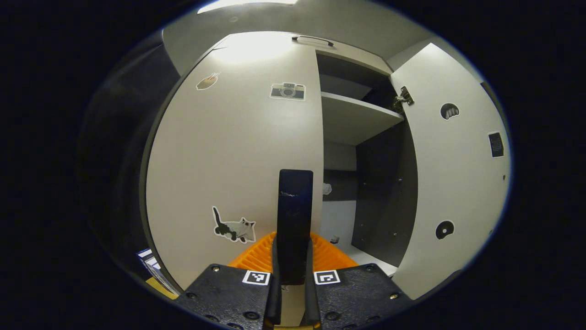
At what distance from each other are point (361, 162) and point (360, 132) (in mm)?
140

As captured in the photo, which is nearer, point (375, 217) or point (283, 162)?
point (283, 162)

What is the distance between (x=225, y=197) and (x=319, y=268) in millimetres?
124

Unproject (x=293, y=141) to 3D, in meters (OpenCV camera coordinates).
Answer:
(0.001, -0.033, 0.174)

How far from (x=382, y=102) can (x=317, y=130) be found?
1.102 ft

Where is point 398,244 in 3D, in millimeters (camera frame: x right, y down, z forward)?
(266, 222, 243)

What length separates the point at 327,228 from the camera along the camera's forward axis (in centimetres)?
48.2

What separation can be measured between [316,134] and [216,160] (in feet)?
0.42

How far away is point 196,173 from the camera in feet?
0.49

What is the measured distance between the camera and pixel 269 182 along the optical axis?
0.524 feet

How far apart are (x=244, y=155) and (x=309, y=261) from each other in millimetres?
139

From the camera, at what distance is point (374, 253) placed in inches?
12.91

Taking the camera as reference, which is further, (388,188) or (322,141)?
(388,188)

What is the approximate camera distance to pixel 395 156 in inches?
12.64

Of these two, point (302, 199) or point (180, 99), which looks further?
point (180, 99)

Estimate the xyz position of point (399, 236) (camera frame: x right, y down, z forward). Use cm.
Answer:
(26.6, 19.9, 25.1)

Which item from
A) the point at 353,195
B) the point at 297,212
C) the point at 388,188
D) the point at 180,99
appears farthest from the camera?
the point at 353,195

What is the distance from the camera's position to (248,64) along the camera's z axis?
19.9cm

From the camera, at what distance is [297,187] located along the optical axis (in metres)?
0.13

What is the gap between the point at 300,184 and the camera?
0.442 feet

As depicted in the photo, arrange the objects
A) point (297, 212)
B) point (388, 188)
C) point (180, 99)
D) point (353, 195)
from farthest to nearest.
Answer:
point (353, 195)
point (388, 188)
point (180, 99)
point (297, 212)

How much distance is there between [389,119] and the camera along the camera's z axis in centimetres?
29.7

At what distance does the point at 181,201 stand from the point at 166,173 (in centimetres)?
4.9
